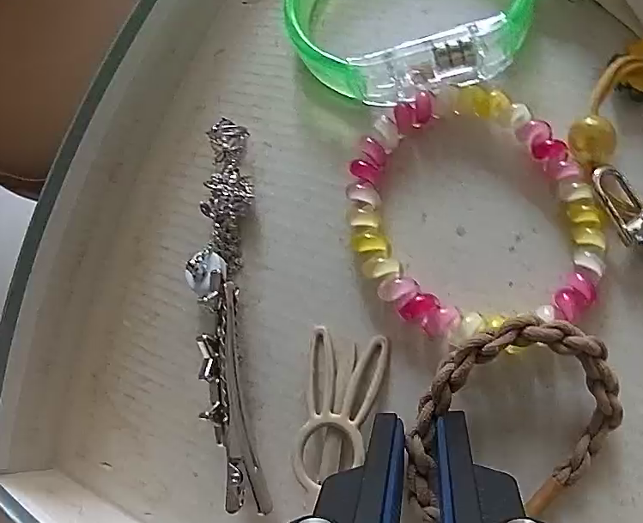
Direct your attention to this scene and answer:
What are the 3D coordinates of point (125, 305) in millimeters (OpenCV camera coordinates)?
(-64, 13, 163)

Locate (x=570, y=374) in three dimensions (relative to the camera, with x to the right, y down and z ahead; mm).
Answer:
(62, 28, 120)

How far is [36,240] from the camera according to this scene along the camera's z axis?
14.2 cm

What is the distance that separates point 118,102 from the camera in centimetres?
15.5

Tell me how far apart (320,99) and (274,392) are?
3.44 inches

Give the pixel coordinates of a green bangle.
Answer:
(408,2)

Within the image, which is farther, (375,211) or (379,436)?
(375,211)

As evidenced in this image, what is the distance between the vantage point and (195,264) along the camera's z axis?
14.4cm

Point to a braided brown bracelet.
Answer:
[547, 383]

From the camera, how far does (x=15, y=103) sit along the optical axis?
403 millimetres

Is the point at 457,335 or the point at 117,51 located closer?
the point at 457,335

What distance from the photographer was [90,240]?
160 millimetres

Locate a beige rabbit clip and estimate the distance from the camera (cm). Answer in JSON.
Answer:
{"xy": [340, 402], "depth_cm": 13.5}

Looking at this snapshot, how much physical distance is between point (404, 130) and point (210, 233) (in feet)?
0.21

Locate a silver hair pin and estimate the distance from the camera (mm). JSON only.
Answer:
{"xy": [228, 307], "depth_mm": 143}

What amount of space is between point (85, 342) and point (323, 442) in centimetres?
8.8

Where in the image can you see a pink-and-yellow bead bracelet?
(477, 220)

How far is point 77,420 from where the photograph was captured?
0.16 m

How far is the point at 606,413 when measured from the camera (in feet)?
0.36

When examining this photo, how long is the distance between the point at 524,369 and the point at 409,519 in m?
0.05

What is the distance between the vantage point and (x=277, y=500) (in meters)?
0.14

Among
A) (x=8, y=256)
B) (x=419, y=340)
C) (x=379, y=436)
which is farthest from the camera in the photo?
(x=8, y=256)
